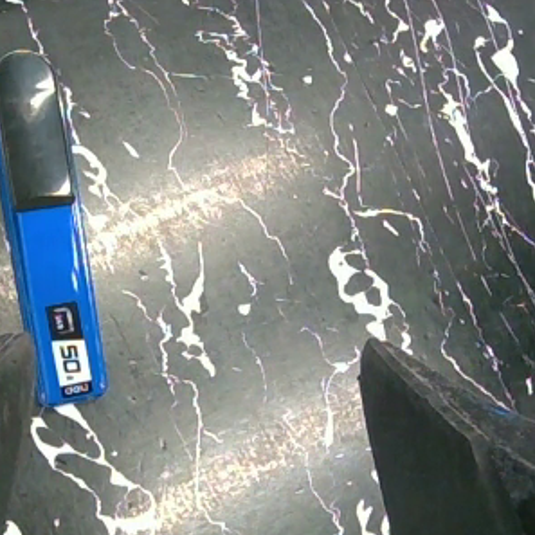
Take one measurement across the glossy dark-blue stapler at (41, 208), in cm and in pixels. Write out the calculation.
Actual span ≈ 14.7 cm
Endpoints: (16, 51), (73, 403)
Span in the image = √((73 - 16)² + (403 - 51)²) = 357 px
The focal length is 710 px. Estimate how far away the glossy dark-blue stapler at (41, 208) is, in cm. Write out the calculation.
Depth = focal length · actual span / span in the image = 710 · 14.7 / 357 = 29.2 cm
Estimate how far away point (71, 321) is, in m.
0.290
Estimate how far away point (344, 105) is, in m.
0.374
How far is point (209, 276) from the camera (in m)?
0.347
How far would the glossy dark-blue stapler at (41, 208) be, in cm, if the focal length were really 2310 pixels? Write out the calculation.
Depth = focal length · actual span / span in the image = 2310 · 14.7 / 357 = 95.1 cm
